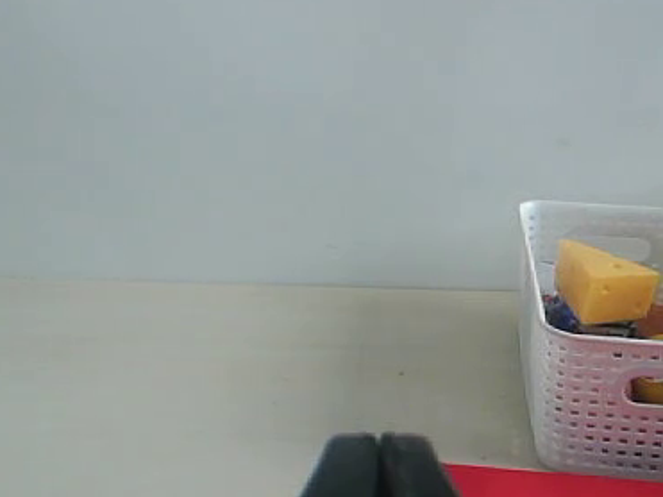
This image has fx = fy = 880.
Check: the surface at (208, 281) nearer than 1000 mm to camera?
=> Yep.
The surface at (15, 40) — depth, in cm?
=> ~62.7 cm.
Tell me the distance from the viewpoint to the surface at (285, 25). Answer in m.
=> ~0.611 m.
